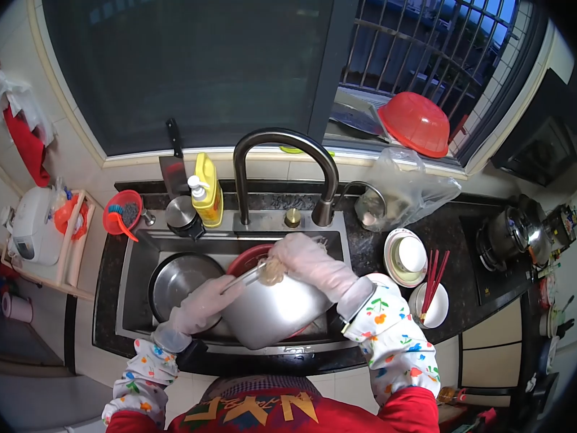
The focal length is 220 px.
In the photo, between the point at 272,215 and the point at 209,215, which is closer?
the point at 209,215

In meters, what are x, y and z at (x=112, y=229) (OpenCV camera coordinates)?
(-0.609, 0.048, 0.589)

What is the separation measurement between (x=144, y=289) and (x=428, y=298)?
97.0 cm

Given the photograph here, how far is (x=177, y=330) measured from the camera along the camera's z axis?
1.088 feet

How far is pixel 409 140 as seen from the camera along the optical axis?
72.1 cm

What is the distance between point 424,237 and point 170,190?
933mm

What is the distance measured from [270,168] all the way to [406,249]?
47.8 centimetres

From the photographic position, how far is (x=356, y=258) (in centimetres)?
67.3

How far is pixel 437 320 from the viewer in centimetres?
50.4

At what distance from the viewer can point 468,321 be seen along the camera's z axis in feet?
1.845

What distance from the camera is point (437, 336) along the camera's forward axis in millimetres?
556

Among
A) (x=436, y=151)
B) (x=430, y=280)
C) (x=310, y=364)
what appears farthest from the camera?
(x=436, y=151)

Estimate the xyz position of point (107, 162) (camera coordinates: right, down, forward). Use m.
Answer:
(-0.630, -0.190, 0.566)

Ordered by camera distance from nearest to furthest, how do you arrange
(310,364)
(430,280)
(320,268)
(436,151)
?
(320,268) → (310,364) → (430,280) → (436,151)

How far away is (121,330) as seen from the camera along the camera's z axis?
474 mm

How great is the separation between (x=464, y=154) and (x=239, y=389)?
3.730ft

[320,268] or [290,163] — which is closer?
[320,268]

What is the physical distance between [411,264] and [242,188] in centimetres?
52.3

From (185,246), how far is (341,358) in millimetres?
701

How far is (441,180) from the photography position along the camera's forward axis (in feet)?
1.546

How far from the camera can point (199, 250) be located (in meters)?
0.826

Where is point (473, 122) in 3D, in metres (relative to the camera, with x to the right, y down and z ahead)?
(0.805, -0.397, 0.630)

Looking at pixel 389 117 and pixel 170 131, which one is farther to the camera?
pixel 389 117
